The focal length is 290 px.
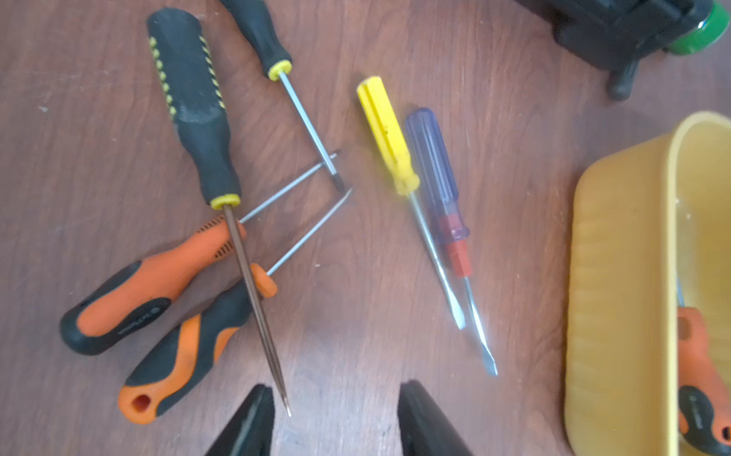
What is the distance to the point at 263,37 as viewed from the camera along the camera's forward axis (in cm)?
15.2

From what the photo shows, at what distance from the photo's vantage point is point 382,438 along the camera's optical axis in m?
0.175

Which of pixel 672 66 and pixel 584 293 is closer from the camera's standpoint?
pixel 584 293

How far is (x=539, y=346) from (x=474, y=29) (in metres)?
0.224

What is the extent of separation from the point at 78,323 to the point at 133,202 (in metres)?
0.057

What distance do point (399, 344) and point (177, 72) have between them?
0.182m

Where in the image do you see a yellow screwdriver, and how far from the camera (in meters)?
(385, 134), 0.176 meters

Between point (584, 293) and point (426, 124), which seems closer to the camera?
point (426, 124)

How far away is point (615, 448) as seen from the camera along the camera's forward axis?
0.602ft

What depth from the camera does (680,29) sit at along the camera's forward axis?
226mm

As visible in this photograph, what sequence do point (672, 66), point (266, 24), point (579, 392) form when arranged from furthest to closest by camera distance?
point (672, 66)
point (579, 392)
point (266, 24)

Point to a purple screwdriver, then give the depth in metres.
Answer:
[433, 162], 0.186 metres

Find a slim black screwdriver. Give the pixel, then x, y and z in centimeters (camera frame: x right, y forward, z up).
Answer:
(254, 23), at (-6.0, 15.0, 10.3)

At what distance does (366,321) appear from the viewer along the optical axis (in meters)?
0.177

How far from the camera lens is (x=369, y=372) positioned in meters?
0.176

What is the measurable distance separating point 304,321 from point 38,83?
0.173 meters

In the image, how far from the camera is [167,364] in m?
0.117

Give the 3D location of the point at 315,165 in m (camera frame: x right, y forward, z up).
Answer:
(-0.031, 0.173, 0.035)

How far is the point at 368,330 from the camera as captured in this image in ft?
0.582

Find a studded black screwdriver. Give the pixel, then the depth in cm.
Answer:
[192,102], 12.6 cm

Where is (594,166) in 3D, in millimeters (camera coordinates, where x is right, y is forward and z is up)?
(171, 237, 44)
